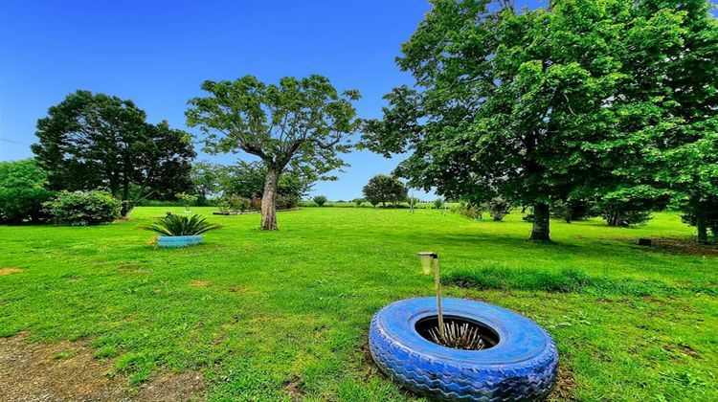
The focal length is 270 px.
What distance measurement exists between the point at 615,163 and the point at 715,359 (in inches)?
274

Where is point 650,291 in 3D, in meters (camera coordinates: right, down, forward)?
(4.88, 1.51, 4.50)

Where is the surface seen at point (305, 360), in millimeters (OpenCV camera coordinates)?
(-476, 1429, 2412)

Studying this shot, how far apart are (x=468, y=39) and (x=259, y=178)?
39.7 ft

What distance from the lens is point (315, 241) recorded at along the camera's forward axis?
31.7ft

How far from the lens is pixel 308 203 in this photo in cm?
5328

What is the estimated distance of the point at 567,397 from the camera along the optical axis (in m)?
2.00

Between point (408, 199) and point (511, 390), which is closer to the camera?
point (511, 390)

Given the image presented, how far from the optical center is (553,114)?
8.21 m

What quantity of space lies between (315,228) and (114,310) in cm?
1143

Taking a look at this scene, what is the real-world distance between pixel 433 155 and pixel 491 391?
8.73 meters

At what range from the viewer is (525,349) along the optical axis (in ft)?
6.83

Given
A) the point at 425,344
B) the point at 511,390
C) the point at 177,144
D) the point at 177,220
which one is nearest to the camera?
the point at 511,390

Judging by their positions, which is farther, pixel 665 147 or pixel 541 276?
pixel 665 147

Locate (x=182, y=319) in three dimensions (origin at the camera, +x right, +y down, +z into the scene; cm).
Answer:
(-209, 140, 319)

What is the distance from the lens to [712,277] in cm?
550

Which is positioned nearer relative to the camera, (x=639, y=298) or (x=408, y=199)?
(x=639, y=298)

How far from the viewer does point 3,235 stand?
9.25 meters

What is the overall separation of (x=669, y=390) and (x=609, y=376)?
0.36 m

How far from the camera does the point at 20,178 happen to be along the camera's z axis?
615 inches

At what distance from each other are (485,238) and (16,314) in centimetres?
1262

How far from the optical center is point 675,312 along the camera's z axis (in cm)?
367

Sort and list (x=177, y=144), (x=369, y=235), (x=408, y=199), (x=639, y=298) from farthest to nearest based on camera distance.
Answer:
(x=408, y=199) → (x=177, y=144) → (x=369, y=235) → (x=639, y=298)
